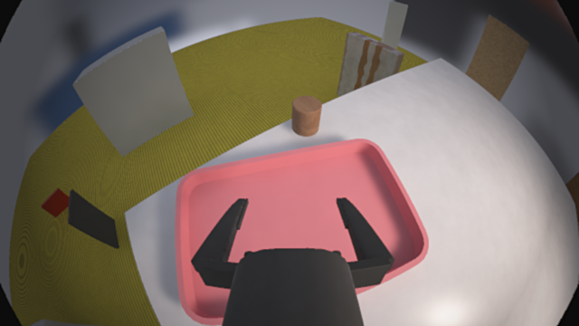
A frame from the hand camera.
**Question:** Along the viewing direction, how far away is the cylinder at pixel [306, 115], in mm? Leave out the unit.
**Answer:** 267

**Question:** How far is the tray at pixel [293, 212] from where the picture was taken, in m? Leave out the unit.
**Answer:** 0.227

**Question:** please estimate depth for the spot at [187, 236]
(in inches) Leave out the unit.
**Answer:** 7.9

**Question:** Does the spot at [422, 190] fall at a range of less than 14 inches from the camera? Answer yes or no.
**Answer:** Yes.

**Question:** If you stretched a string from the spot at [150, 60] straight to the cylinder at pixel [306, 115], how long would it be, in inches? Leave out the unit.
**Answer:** 64.5

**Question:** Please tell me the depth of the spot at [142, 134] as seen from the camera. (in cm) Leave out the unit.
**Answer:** 151.3

